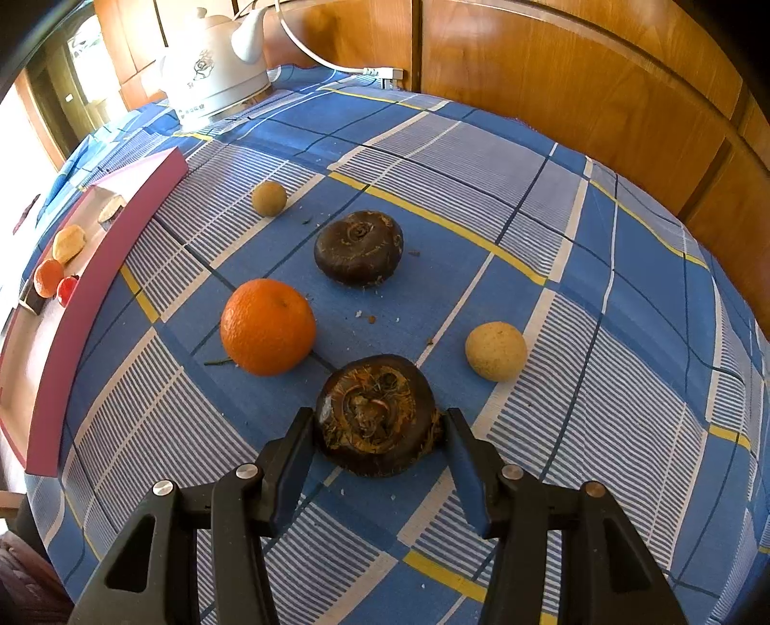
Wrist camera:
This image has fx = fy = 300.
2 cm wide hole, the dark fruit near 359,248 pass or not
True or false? false
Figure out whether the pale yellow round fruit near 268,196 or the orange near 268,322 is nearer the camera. the orange
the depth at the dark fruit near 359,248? approx. 13.4 cm
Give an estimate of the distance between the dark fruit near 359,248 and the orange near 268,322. approx. 5.6 cm
